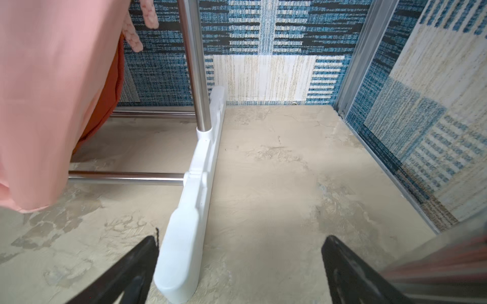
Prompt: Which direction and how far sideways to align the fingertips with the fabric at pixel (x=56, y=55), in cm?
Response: It comes to 13.9 cm to the left.

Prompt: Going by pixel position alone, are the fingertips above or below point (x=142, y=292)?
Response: In the frame, the fingertips are above point (x=142, y=292).

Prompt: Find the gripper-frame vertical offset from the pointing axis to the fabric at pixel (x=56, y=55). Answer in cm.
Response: Shift 9.0 cm up.

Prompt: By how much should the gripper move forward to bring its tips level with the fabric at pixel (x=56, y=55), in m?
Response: That'd be 0.080 m.

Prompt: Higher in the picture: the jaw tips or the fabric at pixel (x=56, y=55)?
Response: In the picture, the fabric at pixel (x=56, y=55) appears higher than the jaw tips.

